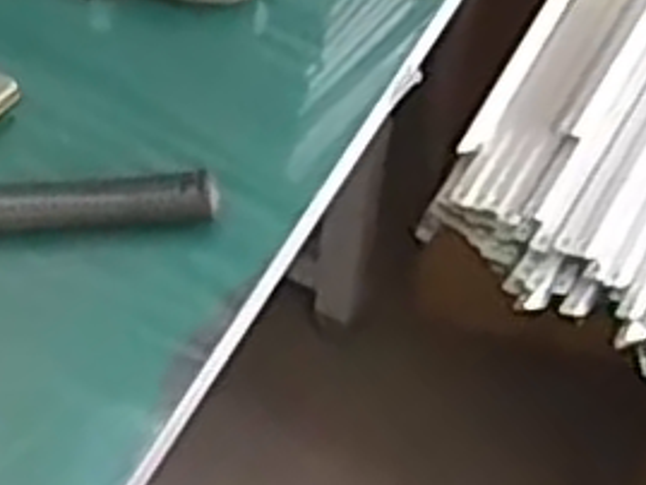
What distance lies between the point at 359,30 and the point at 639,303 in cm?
21.1

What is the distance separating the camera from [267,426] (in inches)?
53.57

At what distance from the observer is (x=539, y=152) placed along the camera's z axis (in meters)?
0.828

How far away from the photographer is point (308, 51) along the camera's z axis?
2.647ft

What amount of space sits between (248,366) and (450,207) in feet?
1.928

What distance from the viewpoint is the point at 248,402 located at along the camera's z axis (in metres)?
1.363

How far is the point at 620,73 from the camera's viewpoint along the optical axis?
33.75 inches

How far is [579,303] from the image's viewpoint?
2.647ft

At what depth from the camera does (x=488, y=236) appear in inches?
32.37

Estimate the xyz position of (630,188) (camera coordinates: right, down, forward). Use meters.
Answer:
(0.167, -0.030, 0.827)

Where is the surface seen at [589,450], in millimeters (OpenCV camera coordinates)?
(247, 196, 1394)

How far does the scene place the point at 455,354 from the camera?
1.413m

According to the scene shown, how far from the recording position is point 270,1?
2.633 ft

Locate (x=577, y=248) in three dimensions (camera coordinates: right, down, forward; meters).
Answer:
(0.136, 0.004, 0.805)
